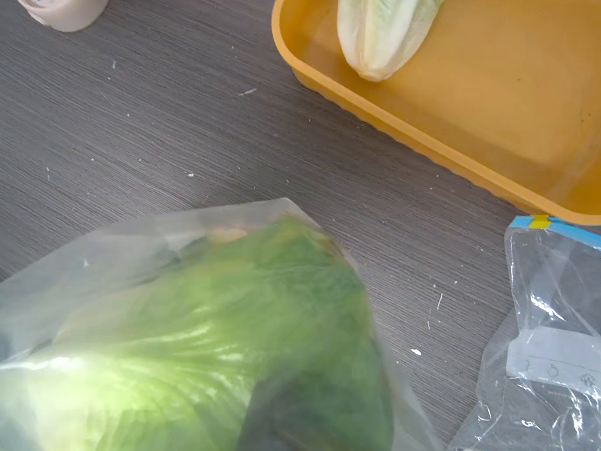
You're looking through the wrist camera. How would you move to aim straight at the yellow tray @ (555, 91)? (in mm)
right: 271, up: 69
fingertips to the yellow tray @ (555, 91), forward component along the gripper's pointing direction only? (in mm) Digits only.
258
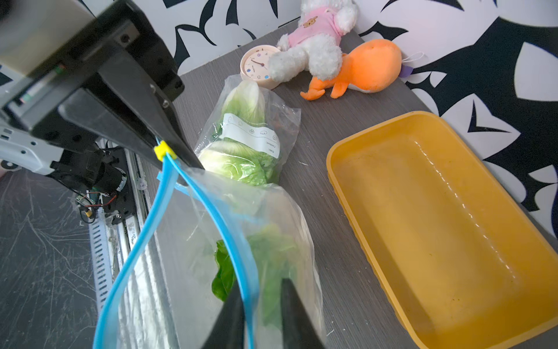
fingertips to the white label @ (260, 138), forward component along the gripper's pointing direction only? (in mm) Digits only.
313
